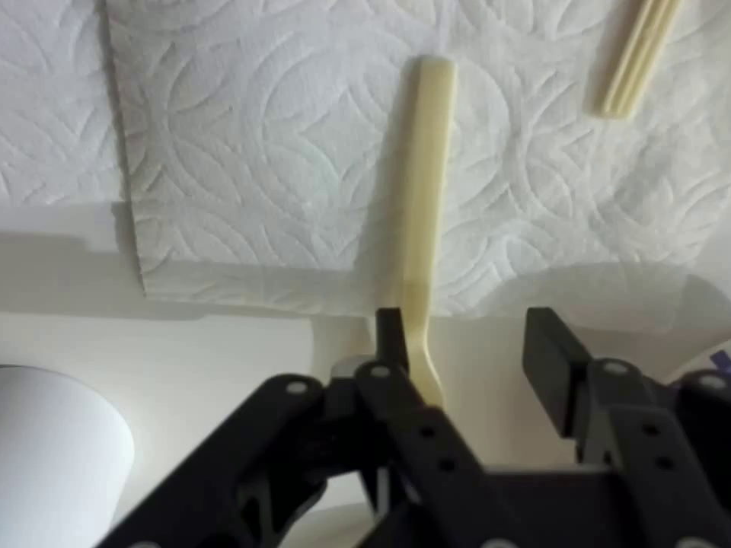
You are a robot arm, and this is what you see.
the spoon at 429,176 camera depth = 6.6 inches.
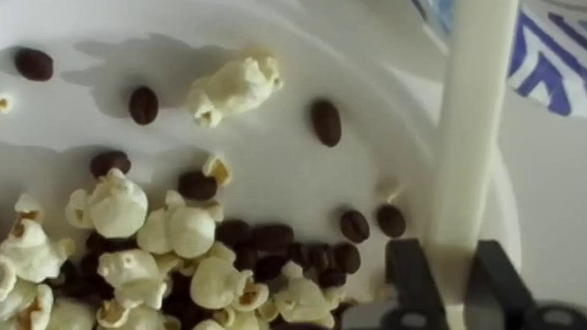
the spoon at 474,92 camera depth = 5.6 inches.
